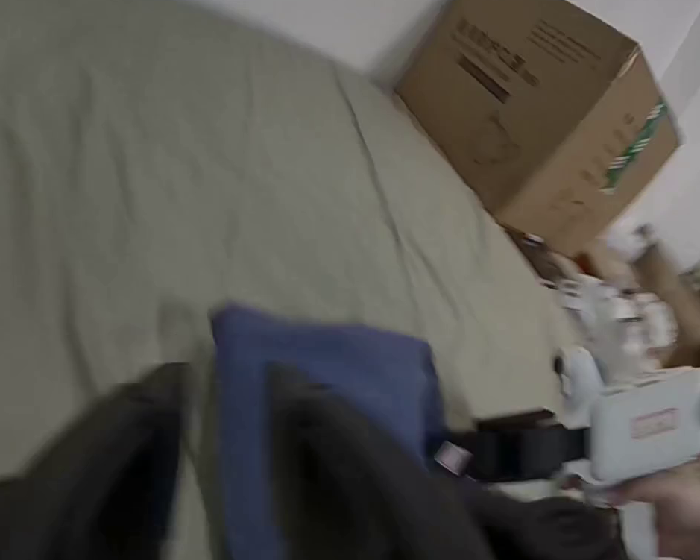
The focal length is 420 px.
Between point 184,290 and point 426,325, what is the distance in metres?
0.268

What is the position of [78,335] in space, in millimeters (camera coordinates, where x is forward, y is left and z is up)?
(210, 152, -38)

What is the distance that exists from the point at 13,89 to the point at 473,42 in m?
1.090

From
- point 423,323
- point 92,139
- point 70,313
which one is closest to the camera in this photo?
point 70,313

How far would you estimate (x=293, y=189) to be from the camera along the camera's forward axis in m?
0.459

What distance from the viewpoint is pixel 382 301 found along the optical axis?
433mm

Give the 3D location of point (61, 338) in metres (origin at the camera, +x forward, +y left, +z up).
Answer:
(0.201, 0.158, -0.040)

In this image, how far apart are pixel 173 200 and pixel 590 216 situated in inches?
43.51

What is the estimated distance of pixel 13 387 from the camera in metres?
0.167

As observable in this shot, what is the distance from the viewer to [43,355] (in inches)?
7.40

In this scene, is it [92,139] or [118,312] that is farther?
[92,139]

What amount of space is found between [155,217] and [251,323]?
0.375 feet

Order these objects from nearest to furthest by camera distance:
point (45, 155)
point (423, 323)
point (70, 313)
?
1. point (70, 313)
2. point (45, 155)
3. point (423, 323)

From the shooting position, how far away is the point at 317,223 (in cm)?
44.6

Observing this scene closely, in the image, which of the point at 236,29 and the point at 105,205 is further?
the point at 236,29

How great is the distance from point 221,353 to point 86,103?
283 millimetres

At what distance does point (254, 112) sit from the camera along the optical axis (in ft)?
1.737

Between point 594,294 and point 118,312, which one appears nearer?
point 118,312

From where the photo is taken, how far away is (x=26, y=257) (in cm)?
20.9

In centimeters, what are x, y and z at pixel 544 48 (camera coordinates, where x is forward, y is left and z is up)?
(84.3, -48.9, 49.4)

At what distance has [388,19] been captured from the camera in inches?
41.79

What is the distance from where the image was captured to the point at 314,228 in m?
0.437

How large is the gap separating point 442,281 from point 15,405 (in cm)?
48.2
